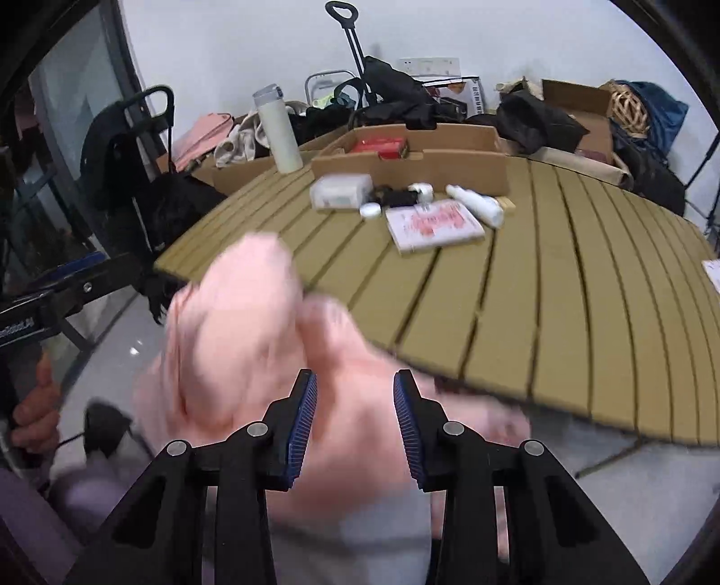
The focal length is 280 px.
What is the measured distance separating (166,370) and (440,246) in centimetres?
29.9

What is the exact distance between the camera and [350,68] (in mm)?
861

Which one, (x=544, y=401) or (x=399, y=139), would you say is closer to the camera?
(x=544, y=401)

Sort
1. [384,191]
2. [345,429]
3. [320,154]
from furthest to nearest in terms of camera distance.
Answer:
1. [320,154]
2. [384,191]
3. [345,429]

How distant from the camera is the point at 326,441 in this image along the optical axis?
0.485 ft

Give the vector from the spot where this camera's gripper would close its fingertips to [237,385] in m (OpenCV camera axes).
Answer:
(-0.067, 0.009, 0.012)

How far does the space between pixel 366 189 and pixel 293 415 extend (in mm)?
363

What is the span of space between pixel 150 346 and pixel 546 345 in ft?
4.593

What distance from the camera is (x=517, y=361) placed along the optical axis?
0.192 metres

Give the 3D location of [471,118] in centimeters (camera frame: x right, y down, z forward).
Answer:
(36.5, -58.7, 67.2)

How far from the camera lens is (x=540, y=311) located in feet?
0.711

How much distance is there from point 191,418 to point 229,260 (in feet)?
0.410

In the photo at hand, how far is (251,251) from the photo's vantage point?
19.1cm

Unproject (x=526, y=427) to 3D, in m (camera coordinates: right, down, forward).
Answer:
(0.124, 0.089, 0.159)

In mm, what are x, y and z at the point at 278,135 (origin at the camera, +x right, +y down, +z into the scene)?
(-170, -374, 512)

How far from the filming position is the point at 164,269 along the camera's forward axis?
1.397 ft

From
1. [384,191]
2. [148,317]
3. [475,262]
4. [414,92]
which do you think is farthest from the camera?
[148,317]

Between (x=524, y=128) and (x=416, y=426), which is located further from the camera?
(x=524, y=128)

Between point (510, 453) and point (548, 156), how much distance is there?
0.640 m

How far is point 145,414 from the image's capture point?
178mm

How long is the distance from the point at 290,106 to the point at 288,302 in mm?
984

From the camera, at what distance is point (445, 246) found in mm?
296

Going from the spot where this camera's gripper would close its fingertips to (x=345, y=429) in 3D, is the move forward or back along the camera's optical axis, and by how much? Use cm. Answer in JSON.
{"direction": "forward", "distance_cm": 2.8}

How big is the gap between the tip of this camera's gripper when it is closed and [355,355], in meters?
0.074

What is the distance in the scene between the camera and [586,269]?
0.232m

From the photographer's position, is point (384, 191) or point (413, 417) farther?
point (384, 191)

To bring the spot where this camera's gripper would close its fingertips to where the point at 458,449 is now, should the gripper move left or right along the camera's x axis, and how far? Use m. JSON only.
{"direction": "right", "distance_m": 0.027}
